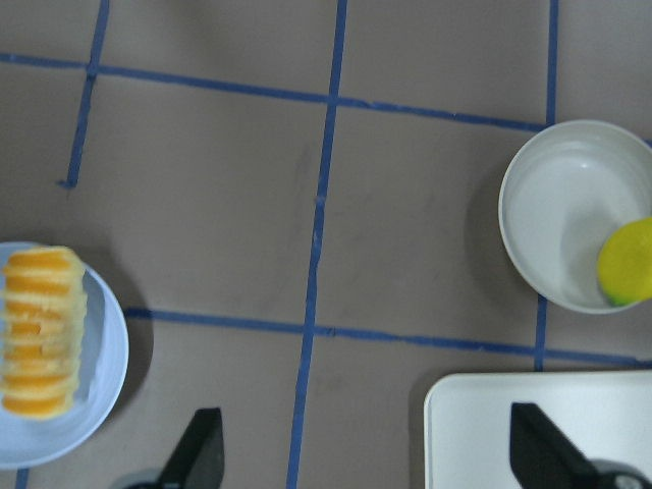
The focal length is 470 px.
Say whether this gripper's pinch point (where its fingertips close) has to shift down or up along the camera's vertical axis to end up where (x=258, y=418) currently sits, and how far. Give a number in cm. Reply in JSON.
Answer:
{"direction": "down", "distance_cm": 10.9}

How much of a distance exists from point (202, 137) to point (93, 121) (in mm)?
107

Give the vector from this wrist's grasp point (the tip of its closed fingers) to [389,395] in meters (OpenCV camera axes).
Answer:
(0.049, 0.091, 0.305)

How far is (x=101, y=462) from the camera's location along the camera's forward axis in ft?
1.44

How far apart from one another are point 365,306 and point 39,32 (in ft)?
1.40

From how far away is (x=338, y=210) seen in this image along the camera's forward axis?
0.48m

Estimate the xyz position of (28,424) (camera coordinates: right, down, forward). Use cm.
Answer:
(-27.7, 16.6, 43.5)

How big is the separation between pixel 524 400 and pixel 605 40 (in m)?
0.40

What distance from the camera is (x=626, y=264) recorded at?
0.45 m

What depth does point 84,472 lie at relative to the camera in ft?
1.44

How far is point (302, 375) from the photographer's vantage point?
460mm

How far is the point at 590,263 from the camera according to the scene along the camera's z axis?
1.607 feet

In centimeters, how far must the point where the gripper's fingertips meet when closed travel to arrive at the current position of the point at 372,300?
31.5

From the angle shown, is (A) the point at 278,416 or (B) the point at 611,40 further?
(B) the point at 611,40

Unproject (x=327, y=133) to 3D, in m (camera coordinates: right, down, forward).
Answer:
(-0.001, -0.113, 0.486)

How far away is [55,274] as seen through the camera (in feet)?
1.31

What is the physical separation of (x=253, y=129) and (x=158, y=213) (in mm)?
125

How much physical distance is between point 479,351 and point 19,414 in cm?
42.3

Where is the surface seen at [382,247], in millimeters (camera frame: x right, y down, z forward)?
(55, 3, 479)

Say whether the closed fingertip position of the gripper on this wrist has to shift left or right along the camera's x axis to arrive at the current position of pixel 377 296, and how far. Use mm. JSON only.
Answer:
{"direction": "right", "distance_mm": 38}

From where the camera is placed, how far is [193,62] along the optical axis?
18.93 inches

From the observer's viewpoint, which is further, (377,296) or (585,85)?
(585,85)

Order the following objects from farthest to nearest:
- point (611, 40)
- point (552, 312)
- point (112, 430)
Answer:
point (611, 40) > point (552, 312) > point (112, 430)

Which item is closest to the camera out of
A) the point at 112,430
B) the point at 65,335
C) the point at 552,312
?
the point at 65,335

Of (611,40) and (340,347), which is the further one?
(611,40)

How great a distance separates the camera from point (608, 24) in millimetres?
525
